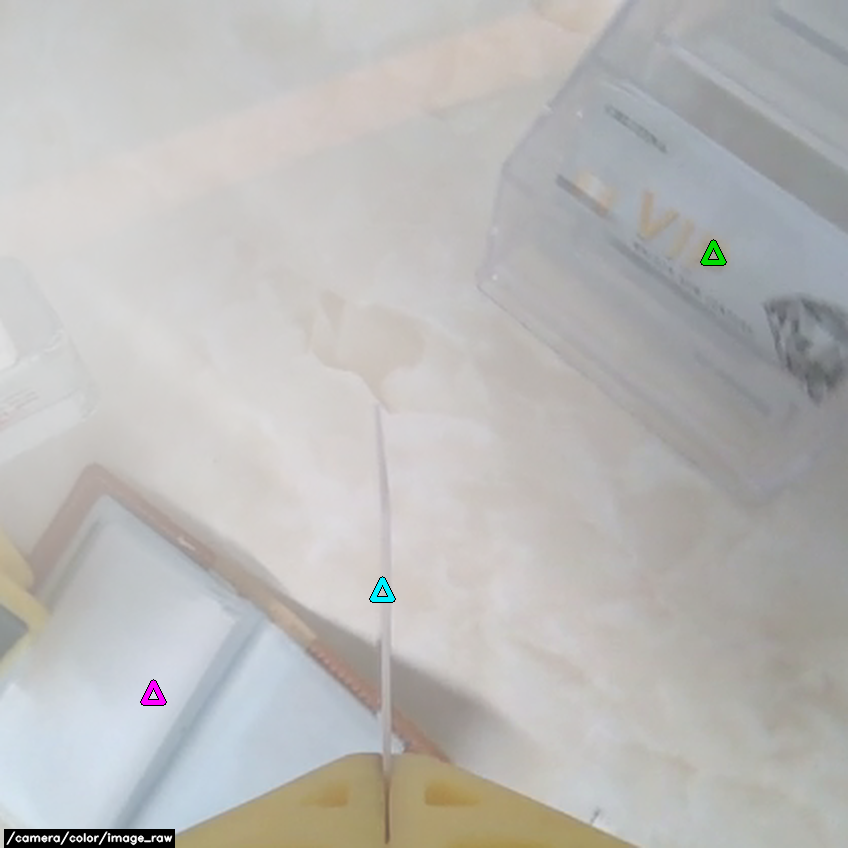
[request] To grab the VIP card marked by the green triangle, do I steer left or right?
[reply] right
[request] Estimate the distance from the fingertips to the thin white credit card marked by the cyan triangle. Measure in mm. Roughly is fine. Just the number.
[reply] 150
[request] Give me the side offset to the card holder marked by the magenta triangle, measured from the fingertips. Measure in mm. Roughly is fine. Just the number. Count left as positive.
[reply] 72
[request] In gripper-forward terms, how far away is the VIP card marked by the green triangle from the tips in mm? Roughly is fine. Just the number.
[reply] 131
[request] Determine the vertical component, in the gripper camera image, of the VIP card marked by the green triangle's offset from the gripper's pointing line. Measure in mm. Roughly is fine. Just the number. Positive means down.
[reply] -42
